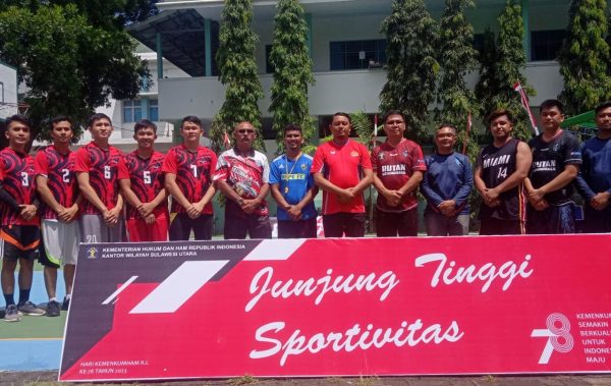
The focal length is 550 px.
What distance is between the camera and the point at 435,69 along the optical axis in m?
16.2

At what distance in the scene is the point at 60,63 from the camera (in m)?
18.0

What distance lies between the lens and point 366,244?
424 cm

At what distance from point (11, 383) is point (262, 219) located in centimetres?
267

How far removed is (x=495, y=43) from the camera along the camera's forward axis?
55.8ft

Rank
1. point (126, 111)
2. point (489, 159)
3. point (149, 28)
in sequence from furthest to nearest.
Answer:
point (126, 111) > point (149, 28) > point (489, 159)

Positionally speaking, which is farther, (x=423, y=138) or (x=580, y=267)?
(x=423, y=138)

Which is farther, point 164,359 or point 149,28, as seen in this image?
point 149,28

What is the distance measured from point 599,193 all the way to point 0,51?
18.3 metres

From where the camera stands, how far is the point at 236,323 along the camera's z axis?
4105mm

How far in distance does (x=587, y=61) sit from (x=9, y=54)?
17745 mm

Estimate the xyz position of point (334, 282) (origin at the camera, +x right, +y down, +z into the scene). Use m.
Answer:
(0.22, 0.69, 4.18)

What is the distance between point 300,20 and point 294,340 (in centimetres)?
1466

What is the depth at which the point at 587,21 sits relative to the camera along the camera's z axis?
52.5 feet

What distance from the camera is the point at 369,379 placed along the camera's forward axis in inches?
154

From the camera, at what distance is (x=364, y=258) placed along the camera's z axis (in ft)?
13.9

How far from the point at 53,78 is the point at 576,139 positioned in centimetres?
1744

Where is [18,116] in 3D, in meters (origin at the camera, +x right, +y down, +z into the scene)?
(-3.24, -0.86, 6.16)

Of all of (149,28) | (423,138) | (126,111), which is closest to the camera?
(423,138)

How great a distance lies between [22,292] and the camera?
636 centimetres

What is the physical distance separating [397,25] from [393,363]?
46.3 feet

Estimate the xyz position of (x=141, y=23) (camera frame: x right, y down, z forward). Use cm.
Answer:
(-612, -630, 2033)

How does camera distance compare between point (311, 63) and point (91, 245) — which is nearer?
point (91, 245)
